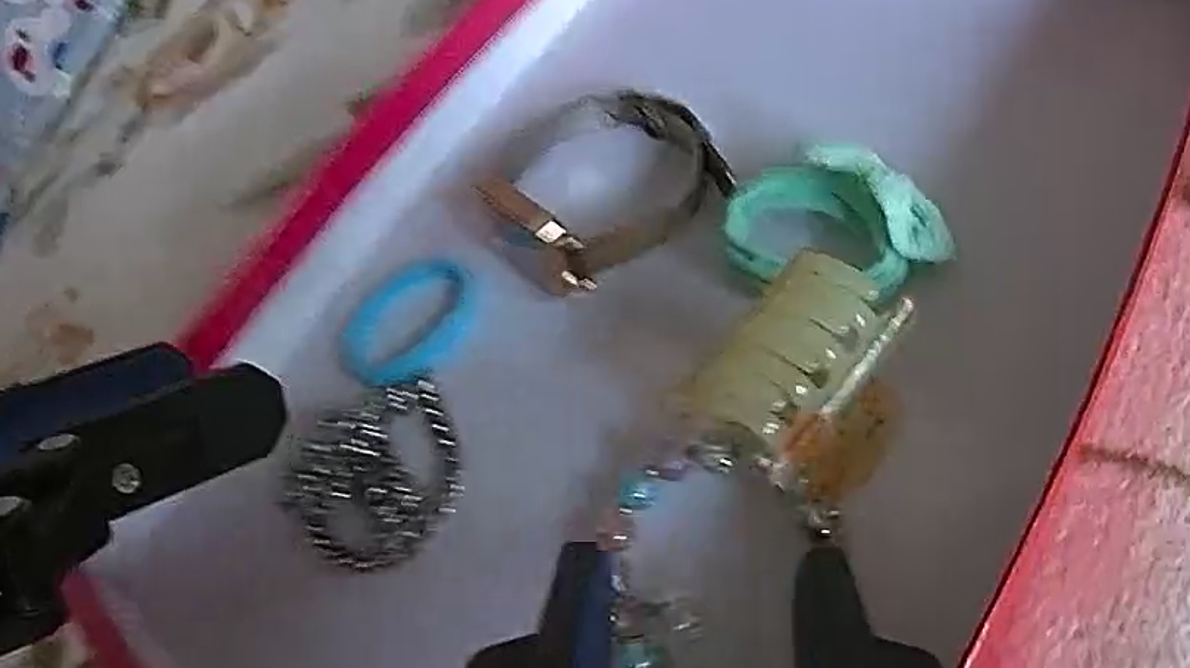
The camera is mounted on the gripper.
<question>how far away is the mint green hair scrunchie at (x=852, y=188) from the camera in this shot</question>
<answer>19.1 centimetres</answer>
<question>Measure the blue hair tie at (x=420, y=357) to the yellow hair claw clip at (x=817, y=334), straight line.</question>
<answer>11.4 centimetres</answer>
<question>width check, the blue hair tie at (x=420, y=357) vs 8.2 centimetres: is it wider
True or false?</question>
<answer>False</answer>
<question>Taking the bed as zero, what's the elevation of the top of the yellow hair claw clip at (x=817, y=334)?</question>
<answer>2.8 centimetres</answer>
